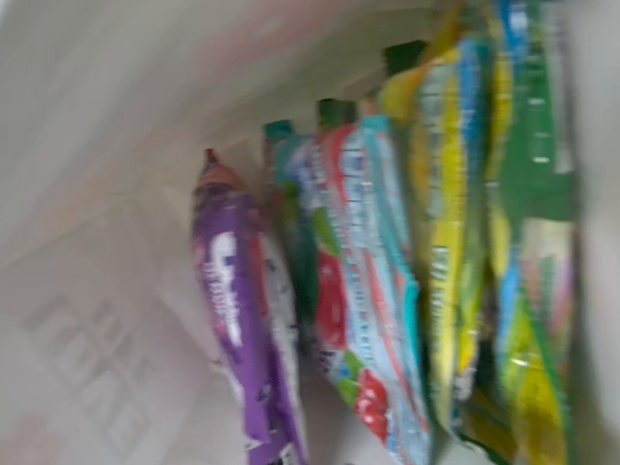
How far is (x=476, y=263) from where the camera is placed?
138 millimetres

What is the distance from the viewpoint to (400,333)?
0.526 feet

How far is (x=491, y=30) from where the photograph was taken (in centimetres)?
12.2

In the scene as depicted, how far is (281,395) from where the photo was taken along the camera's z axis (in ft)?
0.567

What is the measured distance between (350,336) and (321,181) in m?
0.066

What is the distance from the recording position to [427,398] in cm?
16.3

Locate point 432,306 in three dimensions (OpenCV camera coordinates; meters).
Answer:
(0.045, 0.026, 0.150)

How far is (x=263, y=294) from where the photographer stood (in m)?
0.168

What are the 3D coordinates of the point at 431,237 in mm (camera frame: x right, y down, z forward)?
(44, 2, 147)

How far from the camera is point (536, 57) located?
0.111 meters

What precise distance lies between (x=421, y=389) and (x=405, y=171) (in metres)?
0.083

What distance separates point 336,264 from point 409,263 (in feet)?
0.120

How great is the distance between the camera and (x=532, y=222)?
122 mm

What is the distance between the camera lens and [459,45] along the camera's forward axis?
0.427 ft

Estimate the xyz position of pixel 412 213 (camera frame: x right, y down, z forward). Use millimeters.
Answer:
(38, -6, 150)
